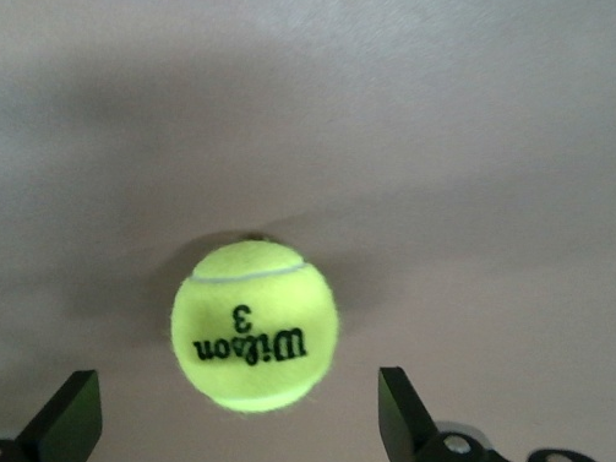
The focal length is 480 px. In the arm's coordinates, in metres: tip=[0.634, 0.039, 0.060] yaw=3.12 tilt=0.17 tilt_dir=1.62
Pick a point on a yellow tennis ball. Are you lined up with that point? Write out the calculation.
Yellow tennis ball: pixel (255, 321)
Going straight down, the gripper lands at: (240, 366)
Error right in the image ≈ 0.006 m
Error up in the image ≈ 0.015 m
Image right, in the arm's axes = (cos(yaw), sin(yaw)) = (cos(3.12), sin(3.12)) = (-1.000, 0.022)
Image up, in the arm's axes = (-sin(yaw), cos(yaw)) = (-0.022, -1.000)
Move = error right × image right + error up × image up = 0.006 × (-1.000, 0.022) + 0.015 × (-0.022, -1.000) = (-0.006, -0.015) m
Target = tip + move = (0.634, 0.039) + (-0.006, -0.015) = (0.628, 0.024) m
Distance to move = √((-0.006)² + (-0.015)²) = 0.016 m
Lined up (within 0.02 m)? 0.016 < 0.02, so yes
